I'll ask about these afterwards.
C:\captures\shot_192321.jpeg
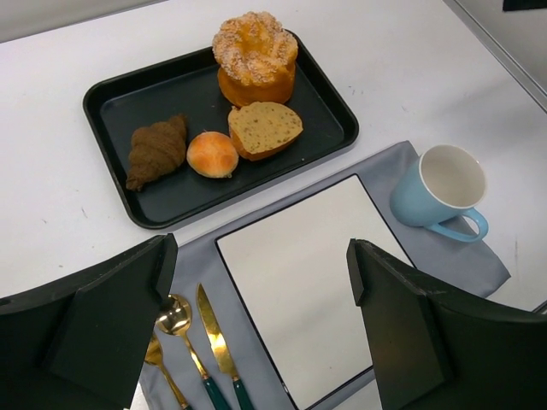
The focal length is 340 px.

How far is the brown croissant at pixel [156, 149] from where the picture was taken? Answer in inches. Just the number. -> 16.3
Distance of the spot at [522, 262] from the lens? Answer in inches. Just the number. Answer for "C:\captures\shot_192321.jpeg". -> 18.3
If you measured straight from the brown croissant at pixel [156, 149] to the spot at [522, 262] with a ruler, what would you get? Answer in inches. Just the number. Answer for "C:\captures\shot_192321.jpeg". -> 20.4
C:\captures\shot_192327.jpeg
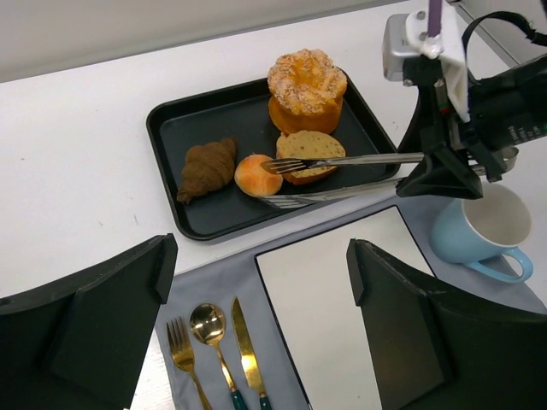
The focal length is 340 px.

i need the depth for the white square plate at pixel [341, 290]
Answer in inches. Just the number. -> 16.4
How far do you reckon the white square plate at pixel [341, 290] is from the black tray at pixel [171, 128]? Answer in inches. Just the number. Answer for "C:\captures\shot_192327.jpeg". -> 13.7
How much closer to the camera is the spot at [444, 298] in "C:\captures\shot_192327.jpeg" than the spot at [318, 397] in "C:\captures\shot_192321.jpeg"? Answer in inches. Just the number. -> 11.1
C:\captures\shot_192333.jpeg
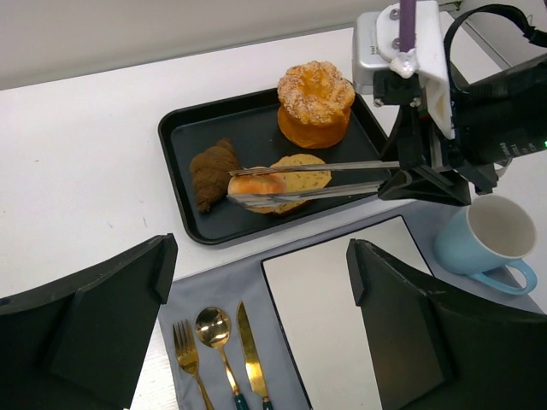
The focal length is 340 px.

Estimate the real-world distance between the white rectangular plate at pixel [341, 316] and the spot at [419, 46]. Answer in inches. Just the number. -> 12.7
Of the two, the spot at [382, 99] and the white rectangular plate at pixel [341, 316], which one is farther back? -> white rectangular plate at pixel [341, 316]
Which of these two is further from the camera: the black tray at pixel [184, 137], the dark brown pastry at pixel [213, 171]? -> black tray
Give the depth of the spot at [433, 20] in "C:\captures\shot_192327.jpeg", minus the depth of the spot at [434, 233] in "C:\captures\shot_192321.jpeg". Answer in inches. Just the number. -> -9.8
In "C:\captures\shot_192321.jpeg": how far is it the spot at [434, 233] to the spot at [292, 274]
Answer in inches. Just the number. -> 8.1
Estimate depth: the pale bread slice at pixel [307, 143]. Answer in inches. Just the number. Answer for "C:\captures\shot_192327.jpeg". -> 19.0
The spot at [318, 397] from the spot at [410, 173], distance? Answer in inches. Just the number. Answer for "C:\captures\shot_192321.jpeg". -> 10.8
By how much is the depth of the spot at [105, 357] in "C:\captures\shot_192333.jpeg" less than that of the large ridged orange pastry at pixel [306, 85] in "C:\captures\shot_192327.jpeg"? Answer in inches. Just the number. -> 15.7
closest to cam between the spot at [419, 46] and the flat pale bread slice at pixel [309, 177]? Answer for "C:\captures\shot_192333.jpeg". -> spot at [419, 46]
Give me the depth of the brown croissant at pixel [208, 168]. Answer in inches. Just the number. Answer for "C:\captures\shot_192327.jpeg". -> 17.6
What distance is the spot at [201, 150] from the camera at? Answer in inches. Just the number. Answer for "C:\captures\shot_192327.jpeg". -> 17.9
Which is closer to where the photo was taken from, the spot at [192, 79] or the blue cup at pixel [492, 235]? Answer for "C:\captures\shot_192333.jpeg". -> blue cup at pixel [492, 235]
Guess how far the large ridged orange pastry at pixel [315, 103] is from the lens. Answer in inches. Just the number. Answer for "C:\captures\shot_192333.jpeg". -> 18.9
